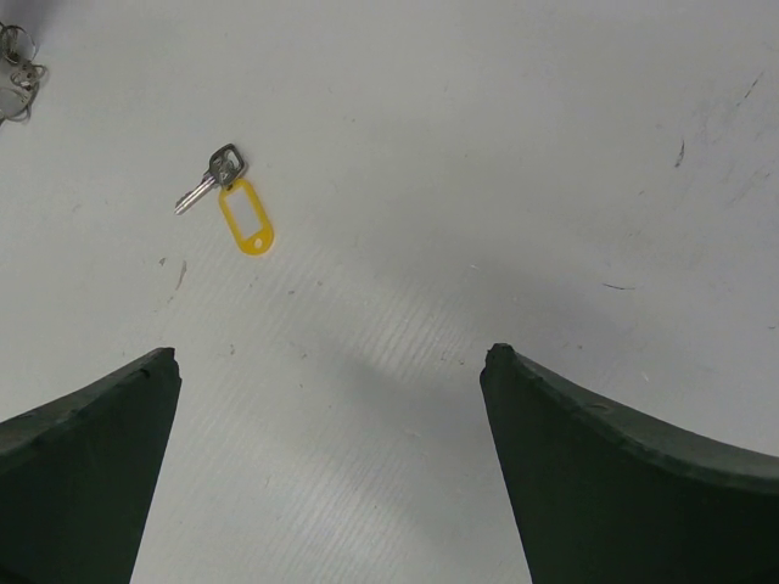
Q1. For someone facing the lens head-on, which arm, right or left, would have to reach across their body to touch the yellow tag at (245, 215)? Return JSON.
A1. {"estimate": "left"}

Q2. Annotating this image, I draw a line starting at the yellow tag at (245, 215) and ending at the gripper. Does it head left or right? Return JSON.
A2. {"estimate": "right"}

